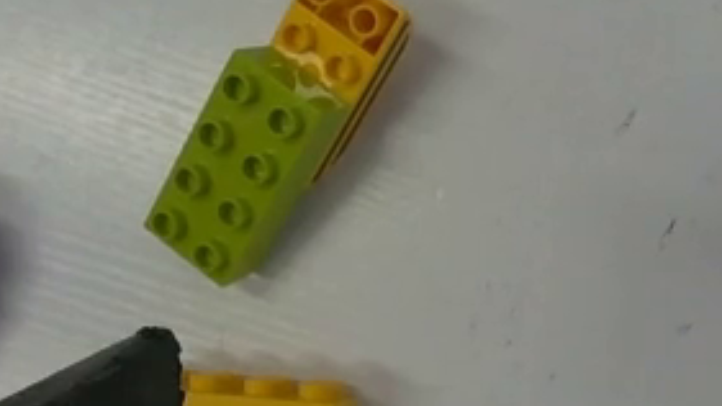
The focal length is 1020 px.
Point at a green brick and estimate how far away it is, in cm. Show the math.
Location: (265, 127)
Endpoints: (188, 259), (296, 75)
Span in the image = sqrt((296 - 188)^2 + (259 - 75)^2) = 213 px
Physical span ≈ 6.3 cm
Depth = focal length * physical span / span in the image = 1020 * 6.3 / 213 = 30.2 cm
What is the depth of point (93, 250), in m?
0.319
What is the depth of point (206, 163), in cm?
29.0
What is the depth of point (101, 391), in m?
0.123
